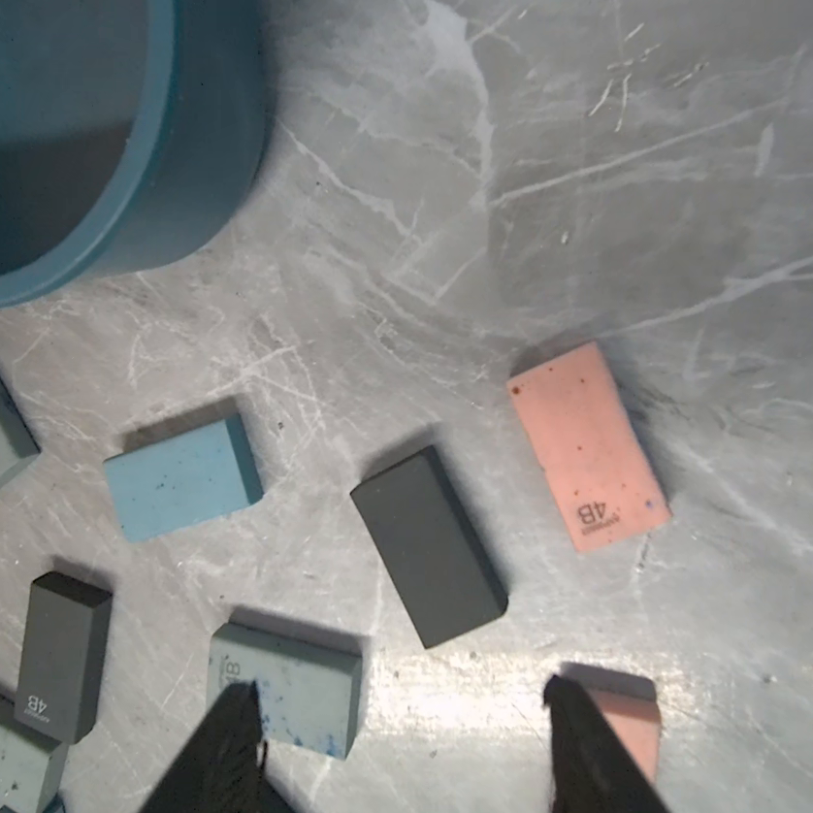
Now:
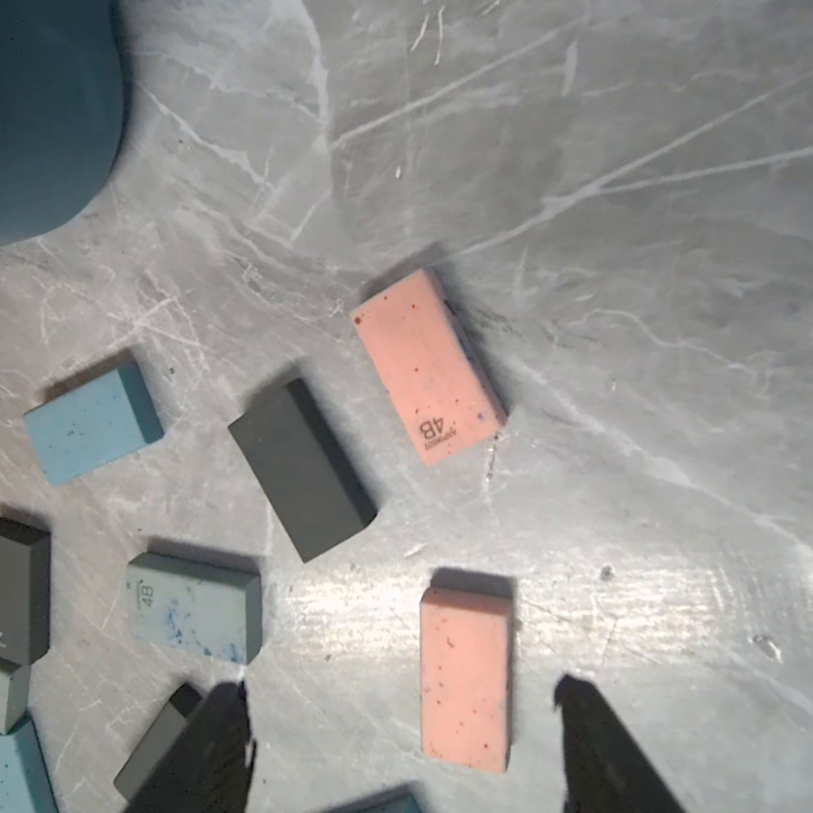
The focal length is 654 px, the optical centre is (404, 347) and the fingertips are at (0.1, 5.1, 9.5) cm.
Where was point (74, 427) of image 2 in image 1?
[165, 480]
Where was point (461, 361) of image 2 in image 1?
[632, 444]
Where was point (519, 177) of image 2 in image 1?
[700, 254]
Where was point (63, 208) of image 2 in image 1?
[188, 243]
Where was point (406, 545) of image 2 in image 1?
[538, 636]
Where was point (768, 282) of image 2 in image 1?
out of view
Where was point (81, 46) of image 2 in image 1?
[241, 76]
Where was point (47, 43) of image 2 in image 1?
[219, 70]
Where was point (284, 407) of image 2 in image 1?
[420, 478]
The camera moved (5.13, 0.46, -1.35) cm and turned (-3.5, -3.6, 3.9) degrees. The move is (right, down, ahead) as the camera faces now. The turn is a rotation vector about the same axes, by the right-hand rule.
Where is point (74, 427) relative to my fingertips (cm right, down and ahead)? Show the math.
Same point in image 1: (165, 480)
Lens distortion: small
Without the rotation = (165, 480) rotated by (3.5, 3.6, -3.9) degrees = (221, 451)
Shift in x = 221 - 74 = 147 px
Pixels from centre = 221 - 404 = -183 px
Depth = (focal length * move right - pixels from centre * move ahead) / shift = (654 * 5.13 - (-183) * (-1.35)) / 147 = (3355.02 - 247.05) / 147 = 3107.97 / 147 = 21.1 cm
Right of the camera ≈ -10.6 cm
Down from the camera ≈ 2.4 cm
From the fingertips = (right, down, depth) - fingertips = (-10.6, 2.4, 21.1) - (0.1, 5.1, 9.5) = (-10.7, -2.7, 11.6) cm
Would closing now pinch that exact spot? no
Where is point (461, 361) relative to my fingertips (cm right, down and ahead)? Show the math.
Same point in image 1: (632, 444)
Lens distortion: small
Without the rotation = (632, 444) rotated by (3.5, 3.6, -3.9) degrees = (682, 388)
Shift in x = 682 - 461 = 221 px
Pixels from centre = 682 - 404 = 278 px
Depth = (focal length * move right - pixels from centre * move ahead) / shift = (654 * 5.13 - 278 * (-1.35)) / 221 = (3355.02 - (-375.3)) / 221 = 3730.32 / 221 = 16.9 cm
Right of the camera = (x - centre x) * depth / focal length = (461 - 404) * 16.9 / 654 = 1.5 cm
Down from the camera = (y - centre y) * depth / focal length = (361 - 347) * 16.9 / 654 = 0.4 cm
From the fingertips = (right, down, depth) - fingertips = (1.5, 0.4, 16.9) - (0.1, 5.1, 9.5) = (1.4, -4.7, 7.4) cm
Would closing now pinch that exact spot? no
